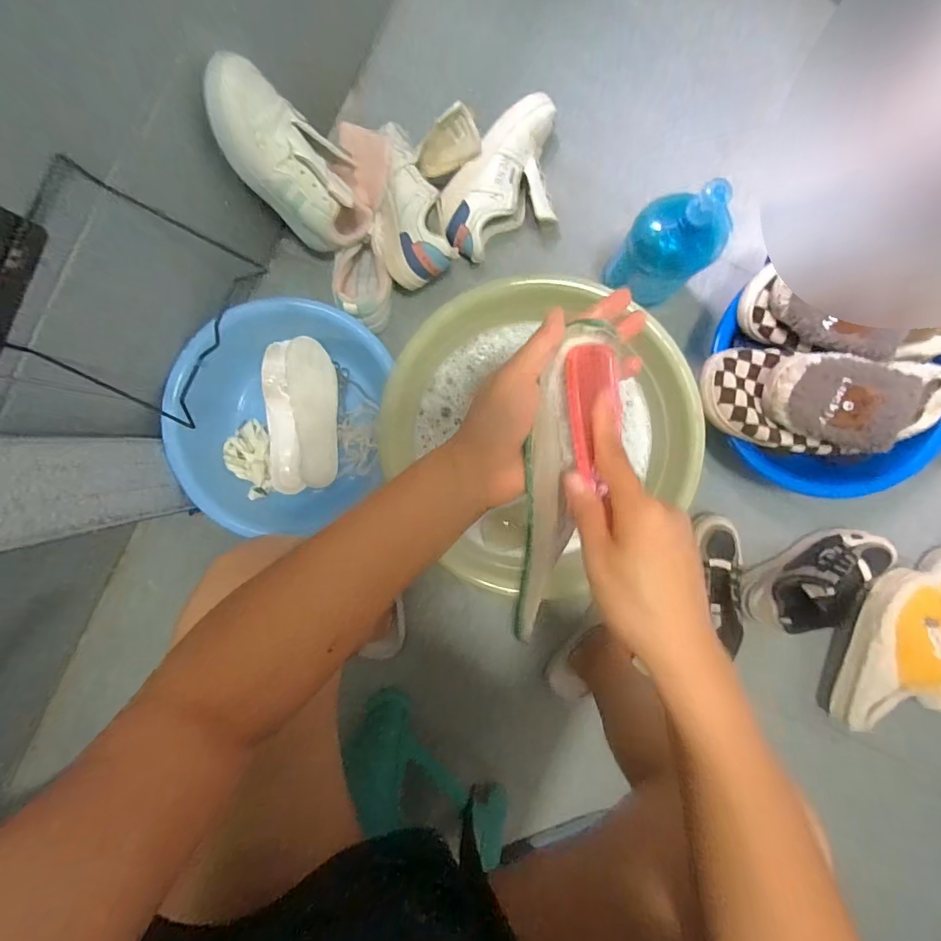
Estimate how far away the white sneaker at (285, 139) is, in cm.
56.8
